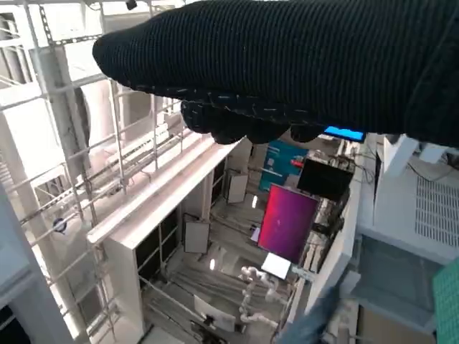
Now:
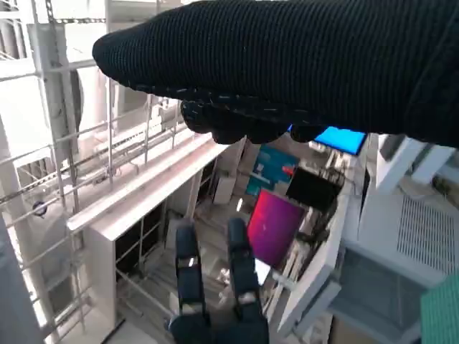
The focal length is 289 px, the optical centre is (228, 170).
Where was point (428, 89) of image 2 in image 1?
on the gripper
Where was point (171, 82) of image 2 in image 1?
on the gripper
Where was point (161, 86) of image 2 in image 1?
on the gripper
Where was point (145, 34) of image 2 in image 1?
on the gripper
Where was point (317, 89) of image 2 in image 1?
on the gripper
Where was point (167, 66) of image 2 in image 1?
on the gripper
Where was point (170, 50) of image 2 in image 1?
on the gripper
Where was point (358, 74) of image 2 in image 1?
on the gripper
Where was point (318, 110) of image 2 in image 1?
on the gripper
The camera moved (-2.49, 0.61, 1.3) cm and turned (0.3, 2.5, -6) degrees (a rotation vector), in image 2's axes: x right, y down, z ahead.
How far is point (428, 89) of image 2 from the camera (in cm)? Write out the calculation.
In image 1: it moves with the camera, so can't triangulate
Depth by eye ≈ 5.1 cm
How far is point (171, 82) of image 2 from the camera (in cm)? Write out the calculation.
In image 1: it moves with the camera, so can't triangulate
Depth by eye ≈ 7.4 cm
